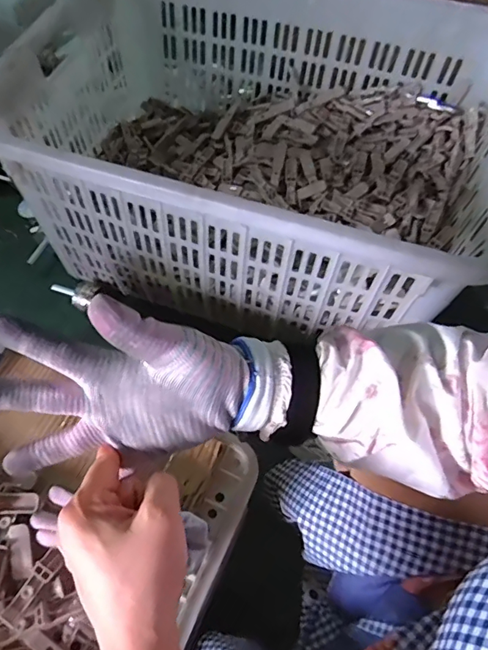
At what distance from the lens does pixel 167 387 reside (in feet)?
0.978

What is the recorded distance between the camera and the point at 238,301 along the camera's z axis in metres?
0.821

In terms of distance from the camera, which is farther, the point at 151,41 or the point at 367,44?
the point at 151,41

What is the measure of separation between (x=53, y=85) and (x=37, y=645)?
34.77 inches

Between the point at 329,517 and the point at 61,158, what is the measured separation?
55.2cm

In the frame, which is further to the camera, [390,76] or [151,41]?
[151,41]

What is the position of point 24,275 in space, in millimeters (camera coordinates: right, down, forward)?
(-485, -107, 997)

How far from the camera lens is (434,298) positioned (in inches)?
25.82

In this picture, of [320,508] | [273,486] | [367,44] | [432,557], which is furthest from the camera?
[367,44]

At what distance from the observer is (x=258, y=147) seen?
0.982 metres

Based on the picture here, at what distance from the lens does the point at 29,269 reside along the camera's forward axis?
1.004 m

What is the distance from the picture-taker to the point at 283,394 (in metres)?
0.330

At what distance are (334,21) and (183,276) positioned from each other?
540 mm

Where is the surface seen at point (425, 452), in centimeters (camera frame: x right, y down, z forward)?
(12.1, 8.8, 32.5)

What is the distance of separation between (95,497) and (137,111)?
1.093 m

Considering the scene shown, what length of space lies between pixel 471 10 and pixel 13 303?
986 mm

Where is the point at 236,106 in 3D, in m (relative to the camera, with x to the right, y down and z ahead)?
(-0.021, -0.478, 1.063)

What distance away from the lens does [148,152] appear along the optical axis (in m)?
1.045

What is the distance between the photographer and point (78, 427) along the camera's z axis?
310 millimetres

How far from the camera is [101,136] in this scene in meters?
1.043

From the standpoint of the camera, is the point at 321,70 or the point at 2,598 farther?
the point at 321,70

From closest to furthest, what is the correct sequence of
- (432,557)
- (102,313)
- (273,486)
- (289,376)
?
(102,313), (289,376), (432,557), (273,486)

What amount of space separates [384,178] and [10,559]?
2.780 ft
